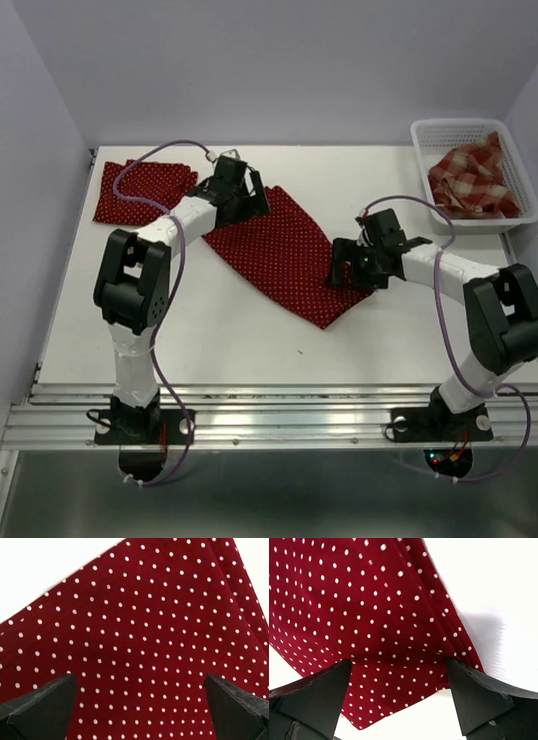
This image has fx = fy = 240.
depth to the spot at (169, 679):
201 mm
depth to the cloth at (142, 655):
195 mm
depth to the spot at (263, 607):
246 mm
